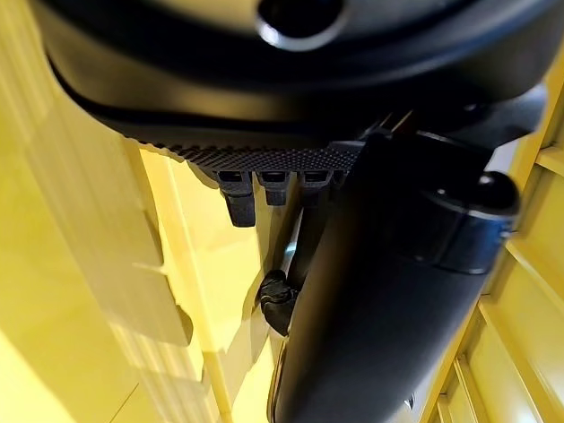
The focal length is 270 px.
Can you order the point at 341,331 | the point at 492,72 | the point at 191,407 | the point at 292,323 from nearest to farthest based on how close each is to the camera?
1. the point at 492,72
2. the point at 341,331
3. the point at 292,323
4. the point at 191,407

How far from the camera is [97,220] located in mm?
120

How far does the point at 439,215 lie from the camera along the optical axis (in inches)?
2.01

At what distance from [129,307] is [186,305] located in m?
0.03

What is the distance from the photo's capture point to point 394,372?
0.07 metres

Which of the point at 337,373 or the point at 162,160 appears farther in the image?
the point at 162,160

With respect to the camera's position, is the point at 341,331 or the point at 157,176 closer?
the point at 341,331

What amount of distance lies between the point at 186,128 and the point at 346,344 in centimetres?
6.5

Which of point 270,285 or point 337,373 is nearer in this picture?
point 337,373

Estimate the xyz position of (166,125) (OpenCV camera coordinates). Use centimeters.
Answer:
(-2.6, -1.9, 6.3)

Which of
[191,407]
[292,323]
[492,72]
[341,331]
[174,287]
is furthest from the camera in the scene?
[191,407]

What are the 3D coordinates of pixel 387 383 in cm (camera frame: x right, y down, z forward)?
(3.0, 4.8, 7.3)

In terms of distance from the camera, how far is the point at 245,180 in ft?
0.37

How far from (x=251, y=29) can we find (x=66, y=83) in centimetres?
4.5

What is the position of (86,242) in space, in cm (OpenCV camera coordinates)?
(-8.9, 1.4, 12.9)

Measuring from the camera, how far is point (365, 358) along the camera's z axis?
0.07 metres

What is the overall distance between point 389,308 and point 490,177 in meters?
0.04

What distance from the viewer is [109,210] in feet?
0.38

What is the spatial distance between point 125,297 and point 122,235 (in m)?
0.04

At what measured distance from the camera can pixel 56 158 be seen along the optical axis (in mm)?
108

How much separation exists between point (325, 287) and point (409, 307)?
0.79 inches

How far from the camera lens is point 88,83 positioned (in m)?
0.06

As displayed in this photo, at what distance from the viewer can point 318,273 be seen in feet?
0.24
